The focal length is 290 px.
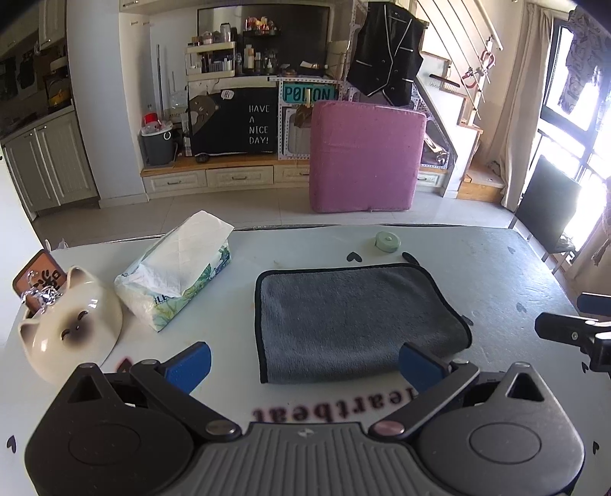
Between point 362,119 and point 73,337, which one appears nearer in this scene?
point 73,337

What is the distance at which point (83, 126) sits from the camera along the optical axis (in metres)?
1.326

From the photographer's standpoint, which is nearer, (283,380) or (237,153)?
(283,380)

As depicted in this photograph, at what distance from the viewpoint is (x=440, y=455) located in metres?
0.050

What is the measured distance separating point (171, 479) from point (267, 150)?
6.743 feet

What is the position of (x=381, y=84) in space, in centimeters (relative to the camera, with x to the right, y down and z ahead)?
(48.7, -121.4, 144.1)

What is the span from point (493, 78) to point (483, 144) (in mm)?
751

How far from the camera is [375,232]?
21.65 inches

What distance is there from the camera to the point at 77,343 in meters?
0.265

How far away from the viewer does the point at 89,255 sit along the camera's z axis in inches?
18.02

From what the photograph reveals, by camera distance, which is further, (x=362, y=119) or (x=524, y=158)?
(x=524, y=158)

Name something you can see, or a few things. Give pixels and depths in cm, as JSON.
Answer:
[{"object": "towel", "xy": [355, 321], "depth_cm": 39.4}]

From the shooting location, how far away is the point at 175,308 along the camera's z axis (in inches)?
14.24

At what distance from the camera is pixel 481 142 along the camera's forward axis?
2.261m

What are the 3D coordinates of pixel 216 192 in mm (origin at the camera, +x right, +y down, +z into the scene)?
(-647, -633, 1966)

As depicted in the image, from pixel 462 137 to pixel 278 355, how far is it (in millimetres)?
2282

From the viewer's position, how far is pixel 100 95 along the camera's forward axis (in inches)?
47.76

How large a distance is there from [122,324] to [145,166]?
1.907m
